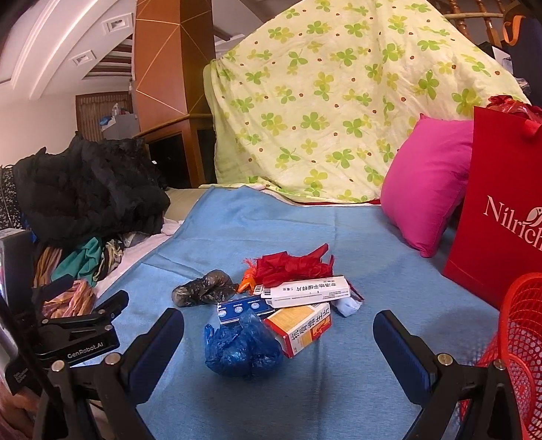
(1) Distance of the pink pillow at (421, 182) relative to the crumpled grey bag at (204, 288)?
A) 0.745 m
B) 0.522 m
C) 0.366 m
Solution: B)
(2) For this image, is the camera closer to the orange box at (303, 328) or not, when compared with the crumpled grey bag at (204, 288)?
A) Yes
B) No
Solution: A)
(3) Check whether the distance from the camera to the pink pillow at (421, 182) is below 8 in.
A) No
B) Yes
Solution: A)
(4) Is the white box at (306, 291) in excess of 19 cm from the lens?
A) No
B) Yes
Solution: B)
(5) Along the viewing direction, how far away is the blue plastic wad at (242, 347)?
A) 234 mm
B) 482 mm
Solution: A)
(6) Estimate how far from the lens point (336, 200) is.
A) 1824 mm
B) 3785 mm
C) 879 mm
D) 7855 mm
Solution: C)
